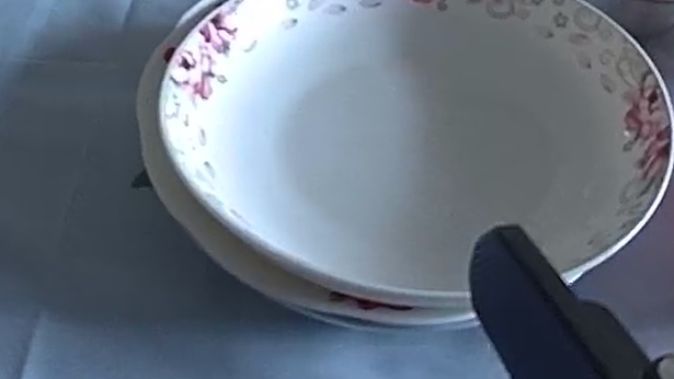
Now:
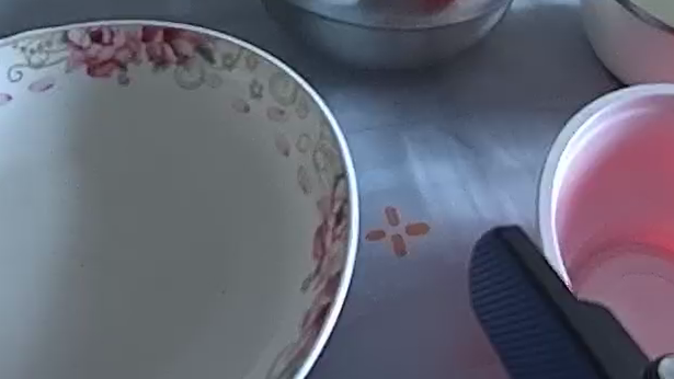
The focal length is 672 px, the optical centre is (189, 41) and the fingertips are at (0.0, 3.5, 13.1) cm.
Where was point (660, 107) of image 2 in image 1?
out of view
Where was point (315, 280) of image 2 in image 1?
[637, 143]
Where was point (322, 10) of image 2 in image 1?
out of view
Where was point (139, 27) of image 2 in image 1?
out of view
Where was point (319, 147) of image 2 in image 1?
[623, 58]
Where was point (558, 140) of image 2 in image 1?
out of view
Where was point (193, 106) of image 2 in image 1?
[503, 31]
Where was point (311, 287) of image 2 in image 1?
[635, 147]
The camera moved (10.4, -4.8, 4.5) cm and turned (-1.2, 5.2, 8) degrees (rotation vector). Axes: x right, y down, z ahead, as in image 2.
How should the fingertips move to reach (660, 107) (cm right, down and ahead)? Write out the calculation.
Match in image 1: out of view, so can't triangulate
Estimated depth ≈ 17.7 cm
Right of the camera ≈ 15.2 cm
Down from the camera ≈ 2.1 cm
From the fingertips = (right, down, depth) - fingertips = (15.2, 2.1, 17.7) - (0.0, 3.5, 13.1) = (15.2, -1.4, 4.6) cm
Between the fingers? no
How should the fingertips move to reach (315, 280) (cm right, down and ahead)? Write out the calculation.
Match in image 1: (637, 143)
Lens distortion: too large to triangulate
Estimated depth ≈ 15.4 cm
Right of the camera ≈ 3.1 cm
Down from the camera ≈ 5.8 cm
From the fingertips = (right, down, depth) - fingertips = (3.1, 5.8, 15.4) - (0.0, 3.5, 13.1) = (3.1, 2.3, 2.3) cm
Between the fingers? no
